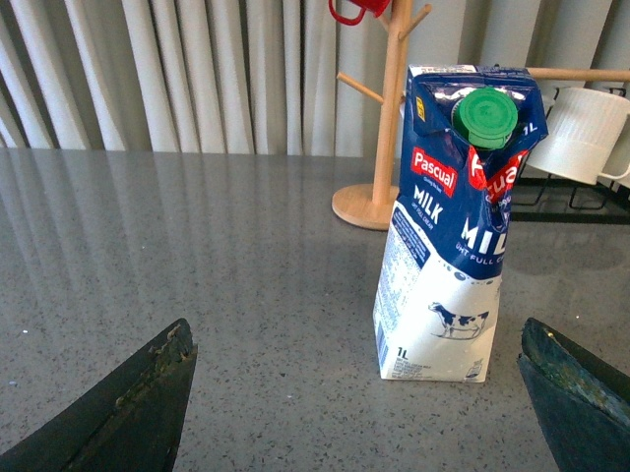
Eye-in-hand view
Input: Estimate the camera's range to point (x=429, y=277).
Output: around 22.6cm
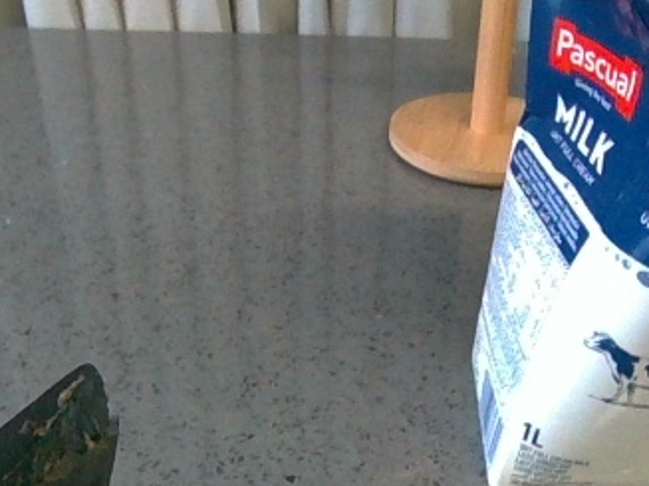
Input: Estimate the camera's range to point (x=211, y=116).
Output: around 56.9cm
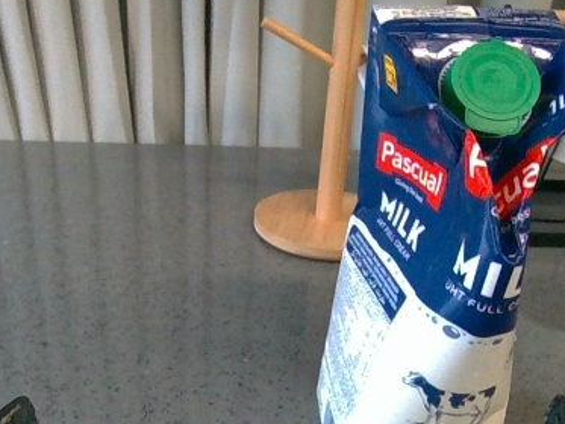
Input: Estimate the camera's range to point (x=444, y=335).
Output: around 21.2cm
